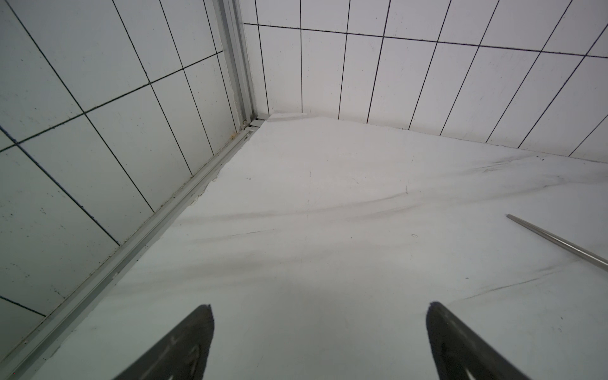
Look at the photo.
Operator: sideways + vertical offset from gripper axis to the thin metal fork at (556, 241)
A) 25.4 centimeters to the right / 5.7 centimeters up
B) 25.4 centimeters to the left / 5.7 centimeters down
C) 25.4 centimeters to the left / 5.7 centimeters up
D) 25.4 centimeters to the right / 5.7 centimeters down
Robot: D
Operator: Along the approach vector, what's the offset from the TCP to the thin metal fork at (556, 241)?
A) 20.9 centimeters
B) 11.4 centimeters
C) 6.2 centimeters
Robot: B
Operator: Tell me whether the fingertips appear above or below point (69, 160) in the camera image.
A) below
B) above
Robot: A
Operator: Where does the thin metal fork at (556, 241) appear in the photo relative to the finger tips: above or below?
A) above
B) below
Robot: A
